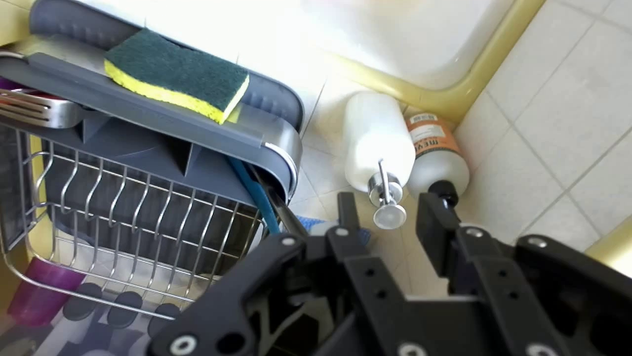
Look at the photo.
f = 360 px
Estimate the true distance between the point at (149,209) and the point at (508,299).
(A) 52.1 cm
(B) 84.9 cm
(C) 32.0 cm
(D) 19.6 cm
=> A
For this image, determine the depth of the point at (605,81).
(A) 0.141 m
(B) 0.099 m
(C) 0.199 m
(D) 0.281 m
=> D
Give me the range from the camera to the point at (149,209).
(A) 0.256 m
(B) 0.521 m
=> B
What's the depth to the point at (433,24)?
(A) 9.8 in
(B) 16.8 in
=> B
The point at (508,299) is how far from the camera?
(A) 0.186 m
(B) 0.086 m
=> B
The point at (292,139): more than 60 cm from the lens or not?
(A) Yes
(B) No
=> B
